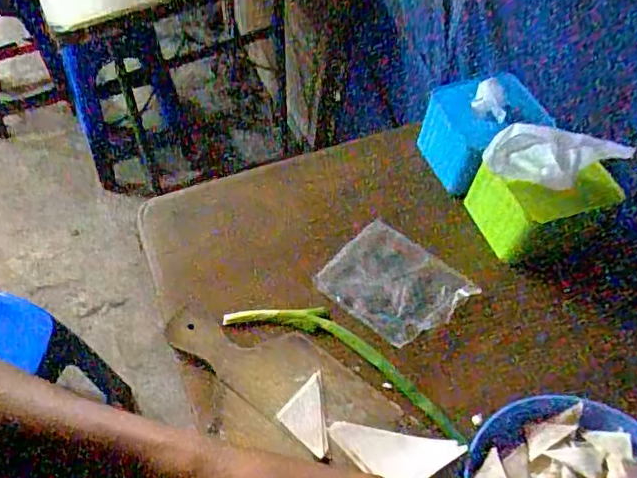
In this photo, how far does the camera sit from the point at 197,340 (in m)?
0.66

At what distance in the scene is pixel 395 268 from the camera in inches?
29.21

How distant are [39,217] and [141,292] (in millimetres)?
463

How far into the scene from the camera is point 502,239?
0.77m

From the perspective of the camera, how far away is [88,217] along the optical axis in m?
1.59

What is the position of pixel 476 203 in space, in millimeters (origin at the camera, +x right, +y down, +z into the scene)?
(195, -43, 764)

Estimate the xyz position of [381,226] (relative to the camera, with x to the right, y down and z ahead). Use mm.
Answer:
(81, -15, 778)

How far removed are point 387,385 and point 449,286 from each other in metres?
0.16

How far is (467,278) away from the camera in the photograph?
0.75 meters

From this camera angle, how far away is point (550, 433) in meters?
0.63

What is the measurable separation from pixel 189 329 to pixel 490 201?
408mm

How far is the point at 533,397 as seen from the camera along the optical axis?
64.7 centimetres

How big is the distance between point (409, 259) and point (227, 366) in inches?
10.68

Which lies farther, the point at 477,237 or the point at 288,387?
the point at 477,237

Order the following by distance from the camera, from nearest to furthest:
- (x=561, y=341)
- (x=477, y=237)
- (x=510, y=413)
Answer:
(x=510, y=413) → (x=561, y=341) → (x=477, y=237)

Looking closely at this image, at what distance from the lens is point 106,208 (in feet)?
5.17

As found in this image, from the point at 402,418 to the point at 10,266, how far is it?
1.33 metres

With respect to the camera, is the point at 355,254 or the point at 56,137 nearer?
the point at 355,254

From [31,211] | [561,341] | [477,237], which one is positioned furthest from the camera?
[31,211]

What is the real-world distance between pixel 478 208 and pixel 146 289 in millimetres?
957

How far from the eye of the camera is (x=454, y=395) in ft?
2.16

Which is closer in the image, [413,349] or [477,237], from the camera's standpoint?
[413,349]

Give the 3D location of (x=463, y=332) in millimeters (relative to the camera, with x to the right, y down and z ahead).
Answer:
(168, 112, 706)
